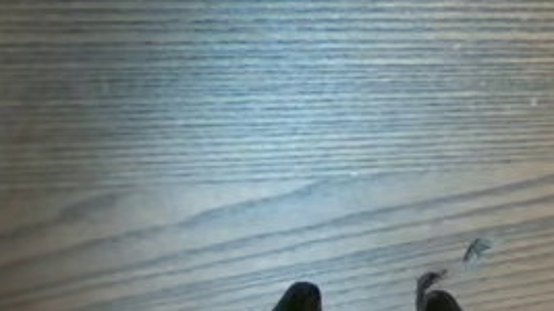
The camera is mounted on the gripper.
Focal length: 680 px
Camera-to-point at 434,108 range?
a. 22.8 cm
b. 42.2 cm
c. 78.3 cm
d. 12.3 cm
a
Tell me if the point at 451,258 is nearer to the camera than 10 cm.
a. Yes
b. No
b
Is the point at 484,229 nearer to the point the photo was taken from than the point at 442,48?
a. Yes
b. No
b
Estimate how far from the lens the point at 177,287 is.
a. 130.0 cm
b. 60.4 cm
c. 28.1 cm
c
In this image, is the point at 250,121 over 10 cm away from the camera?
a. No
b. Yes
b
Need depth of the point at 111,160 from the camera.
a. 6.9 cm
b. 23.8 cm
c. 12.8 cm
d. 44.3 cm
b
What's the straight distance from the point at 250,121 over to the point at 484,229?
a. 10.8 cm
b. 3.6 cm
c. 6.2 cm
d. 2.1 cm
a
Say how far the point at 434,108 is from the point at 177,287.
a. 6.0 cm
b. 12.5 cm
b
